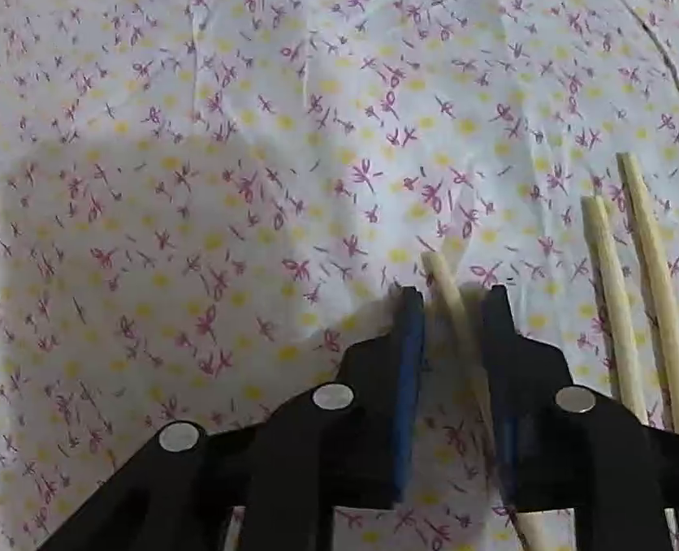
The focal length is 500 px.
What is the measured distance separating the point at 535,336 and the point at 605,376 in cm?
2.3

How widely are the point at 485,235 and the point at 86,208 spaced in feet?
0.382

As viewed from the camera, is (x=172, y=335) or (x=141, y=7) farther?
(x=141, y=7)

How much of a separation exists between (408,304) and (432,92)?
0.064 m

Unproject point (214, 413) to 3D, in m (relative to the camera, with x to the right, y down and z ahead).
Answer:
(-0.033, 0.036, 0.124)

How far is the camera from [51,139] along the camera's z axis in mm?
145

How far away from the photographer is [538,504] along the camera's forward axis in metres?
0.070

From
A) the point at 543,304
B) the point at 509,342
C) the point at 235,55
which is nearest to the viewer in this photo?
the point at 509,342

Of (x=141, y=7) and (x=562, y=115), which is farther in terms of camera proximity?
(x=141, y=7)

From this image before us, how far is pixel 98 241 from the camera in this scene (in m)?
0.136

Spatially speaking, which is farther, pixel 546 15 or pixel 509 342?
pixel 546 15

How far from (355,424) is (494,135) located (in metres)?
0.092

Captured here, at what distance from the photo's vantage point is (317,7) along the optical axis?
0.147 metres

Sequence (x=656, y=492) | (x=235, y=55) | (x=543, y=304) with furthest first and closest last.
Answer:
(x=235, y=55) → (x=543, y=304) → (x=656, y=492)

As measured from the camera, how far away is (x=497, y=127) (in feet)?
0.437

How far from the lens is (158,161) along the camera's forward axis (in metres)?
0.140

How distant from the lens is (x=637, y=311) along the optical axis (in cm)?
11.9

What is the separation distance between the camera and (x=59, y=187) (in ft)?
0.460

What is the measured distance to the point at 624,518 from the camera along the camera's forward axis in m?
0.052

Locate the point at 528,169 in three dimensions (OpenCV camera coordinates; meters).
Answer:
(0.052, -0.029, 0.130)

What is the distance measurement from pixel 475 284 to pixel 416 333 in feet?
0.101

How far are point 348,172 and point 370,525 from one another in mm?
93

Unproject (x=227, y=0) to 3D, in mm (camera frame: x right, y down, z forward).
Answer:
(-43, -90, 150)
